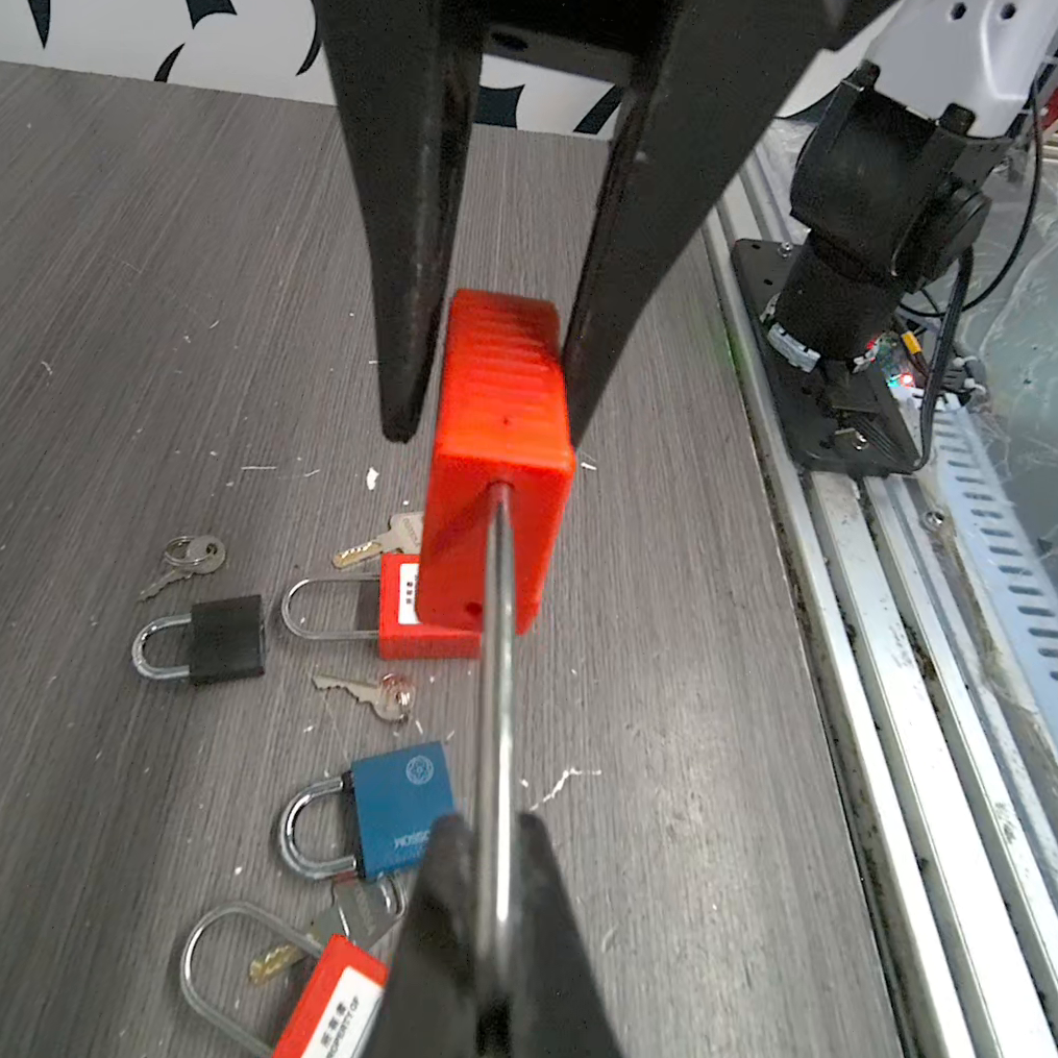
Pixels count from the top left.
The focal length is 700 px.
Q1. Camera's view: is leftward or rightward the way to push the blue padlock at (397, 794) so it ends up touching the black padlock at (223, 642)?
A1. leftward

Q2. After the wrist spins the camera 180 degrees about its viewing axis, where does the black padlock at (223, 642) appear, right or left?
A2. right

